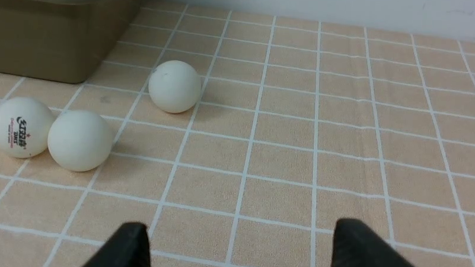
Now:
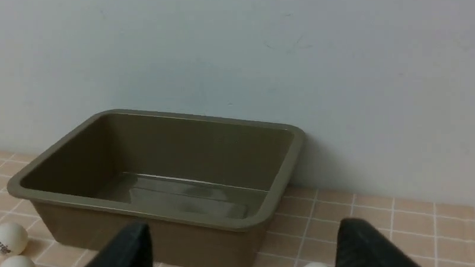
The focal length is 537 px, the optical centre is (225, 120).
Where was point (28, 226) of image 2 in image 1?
out of view
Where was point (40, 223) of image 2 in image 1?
out of view
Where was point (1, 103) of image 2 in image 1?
out of view
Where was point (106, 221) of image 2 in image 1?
out of view
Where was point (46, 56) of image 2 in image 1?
out of view
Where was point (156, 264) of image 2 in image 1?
out of view
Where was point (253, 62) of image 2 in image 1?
out of view
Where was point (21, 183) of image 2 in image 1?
out of view
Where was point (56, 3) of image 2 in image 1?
out of view
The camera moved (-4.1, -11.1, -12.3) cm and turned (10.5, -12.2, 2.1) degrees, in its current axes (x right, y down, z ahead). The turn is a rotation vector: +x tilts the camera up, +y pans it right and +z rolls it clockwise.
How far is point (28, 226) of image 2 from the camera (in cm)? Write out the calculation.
Same point in image 1: out of view, so can't triangulate
Estimated depth ≈ 68.1 cm
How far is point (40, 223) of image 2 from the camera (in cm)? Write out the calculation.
Same point in image 1: out of view, so can't triangulate
Estimated depth ≈ 68.5 cm
